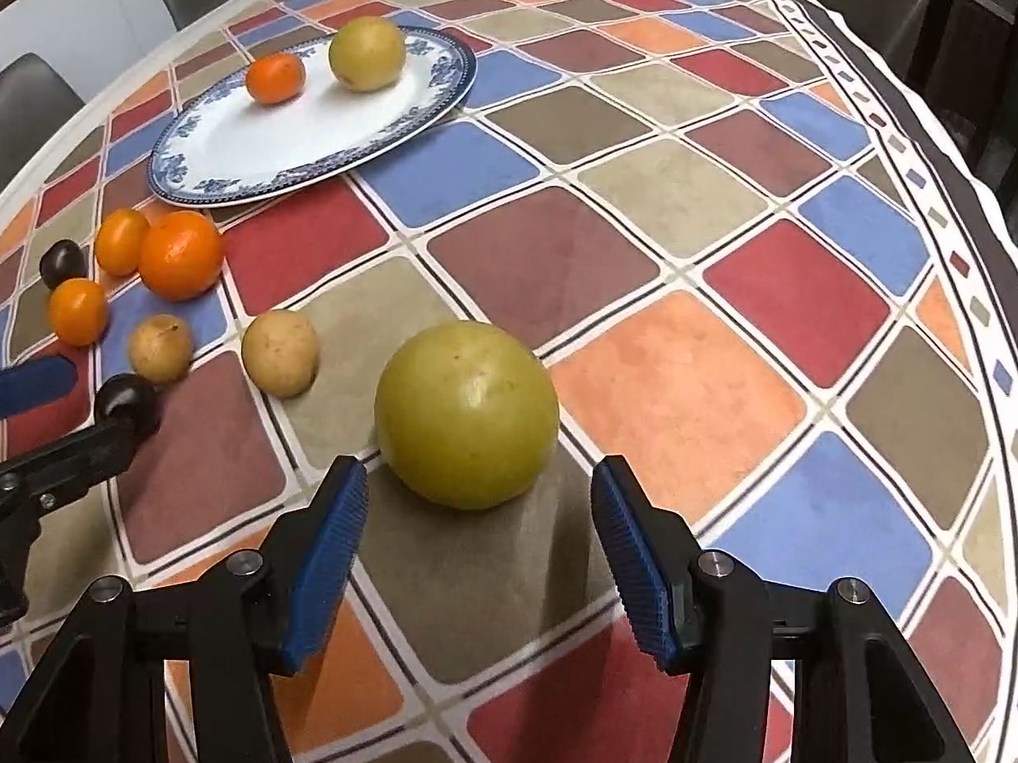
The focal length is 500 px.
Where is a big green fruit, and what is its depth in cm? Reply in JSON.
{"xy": [467, 413], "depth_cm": 10.9}
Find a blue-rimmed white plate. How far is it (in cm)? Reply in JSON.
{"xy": [212, 153], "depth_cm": 25.9}
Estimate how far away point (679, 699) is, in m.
0.10
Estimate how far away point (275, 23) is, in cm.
43.7
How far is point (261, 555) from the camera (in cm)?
7.6
